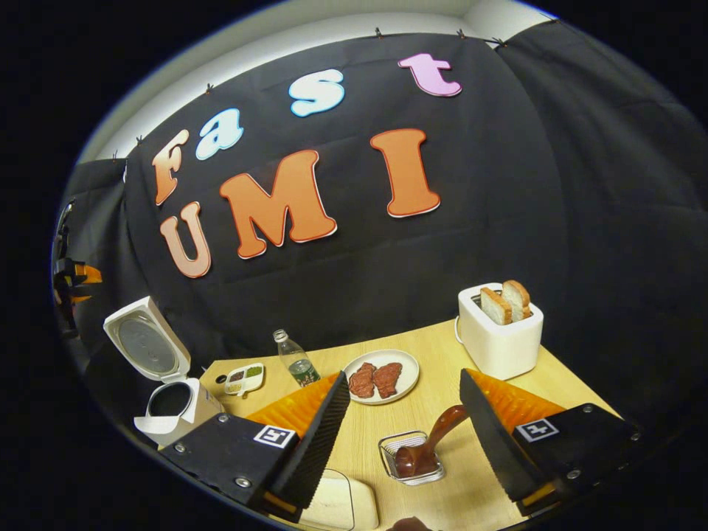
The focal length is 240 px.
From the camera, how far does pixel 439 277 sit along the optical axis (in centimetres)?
71.4

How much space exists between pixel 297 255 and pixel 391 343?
41.8 centimetres

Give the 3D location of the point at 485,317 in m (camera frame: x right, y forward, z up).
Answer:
(0.238, 0.376, -0.110)

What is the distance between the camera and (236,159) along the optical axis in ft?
2.187

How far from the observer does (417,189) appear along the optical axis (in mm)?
649

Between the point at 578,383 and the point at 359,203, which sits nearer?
the point at 578,383

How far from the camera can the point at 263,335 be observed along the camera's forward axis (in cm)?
83.0

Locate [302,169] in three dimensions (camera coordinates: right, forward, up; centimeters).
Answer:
(-16.7, 66.1, 32.7)

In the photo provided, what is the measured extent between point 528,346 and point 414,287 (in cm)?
43.6

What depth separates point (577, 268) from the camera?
52.2 cm

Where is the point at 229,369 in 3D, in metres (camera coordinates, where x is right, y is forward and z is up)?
(-0.494, 0.730, -0.433)

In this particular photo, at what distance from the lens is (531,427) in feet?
0.166

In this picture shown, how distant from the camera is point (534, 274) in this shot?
2.125ft

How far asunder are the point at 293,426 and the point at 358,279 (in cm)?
65.9

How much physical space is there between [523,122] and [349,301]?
93.5cm

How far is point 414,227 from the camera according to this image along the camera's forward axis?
679 millimetres

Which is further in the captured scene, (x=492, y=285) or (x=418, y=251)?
(x=418, y=251)

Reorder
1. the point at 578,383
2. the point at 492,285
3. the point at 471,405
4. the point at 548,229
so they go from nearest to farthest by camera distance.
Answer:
the point at 471,405 < the point at 578,383 < the point at 492,285 < the point at 548,229

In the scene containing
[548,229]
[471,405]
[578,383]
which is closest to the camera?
[471,405]

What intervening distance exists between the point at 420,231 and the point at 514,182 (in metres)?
0.370

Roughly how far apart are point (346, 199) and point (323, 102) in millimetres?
400

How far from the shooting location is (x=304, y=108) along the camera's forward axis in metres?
0.608

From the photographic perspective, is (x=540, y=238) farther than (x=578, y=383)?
Yes
